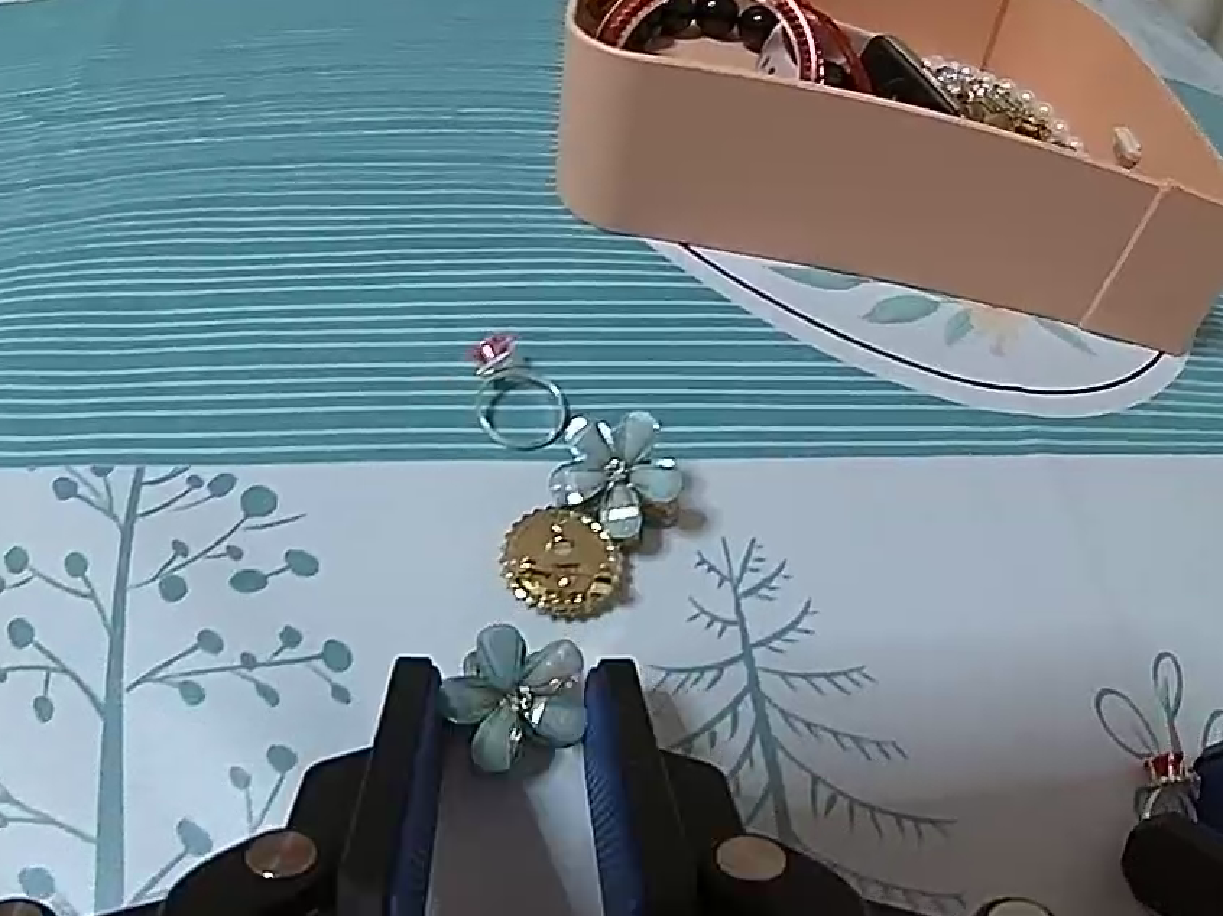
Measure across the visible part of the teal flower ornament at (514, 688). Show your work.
Physical size ≈ 1.9 cm
Edges: (490, 626), (535, 741)
Size in pixels = √((535 − 490)² + (741 − 626)²) = 123 px
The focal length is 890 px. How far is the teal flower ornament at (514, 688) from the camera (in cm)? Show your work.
Distance = focal length × physical size ÷ size in pixels = 890 × 1.9 ÷ 123 = 13.7 cm
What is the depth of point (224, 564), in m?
0.144
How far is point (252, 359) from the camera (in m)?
0.172
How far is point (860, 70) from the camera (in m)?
0.190
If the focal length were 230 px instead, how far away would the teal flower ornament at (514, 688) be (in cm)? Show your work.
Distance = focal length × physical size ÷ size in pixels = 230 × 1.9 ÷ 123 = 3.6 cm
